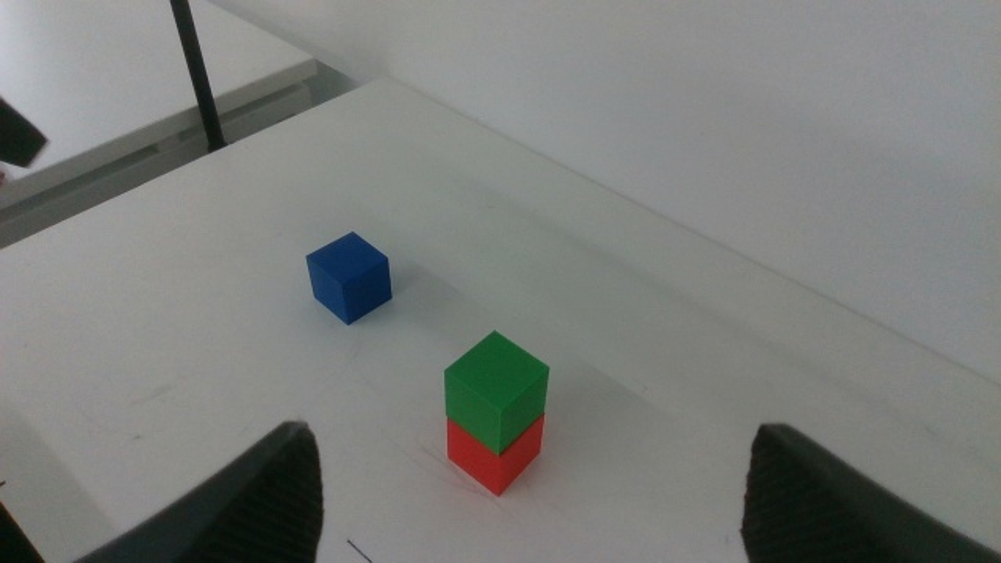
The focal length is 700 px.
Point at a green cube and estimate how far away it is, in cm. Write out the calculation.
Location: (495, 377)
Edge pixels: (460, 425), (530, 355)
Size in pixels = √((530 − 460)² + (425 − 355)²) = 99 px
Physical size ≈ 6.8 cm
Depth = focal length × physical size ÷ size in pixels = 700 × 6.8 ÷ 99 = 48.1 cm
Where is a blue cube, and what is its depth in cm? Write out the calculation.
Location: (349, 266)
Edge pixels: (330, 245), (371, 310)
Size in pixels = √((371 − 330)² + (310 − 245)²) = 77 px
Physical size ≈ 6.7 cm
Depth = focal length × physical size ÷ size in pixels = 700 × 6.7 ÷ 77 = 60.9 cm
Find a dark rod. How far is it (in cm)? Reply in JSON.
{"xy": [213, 124], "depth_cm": 85.7}
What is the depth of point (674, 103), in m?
0.680
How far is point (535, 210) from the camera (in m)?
0.758
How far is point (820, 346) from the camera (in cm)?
63.5
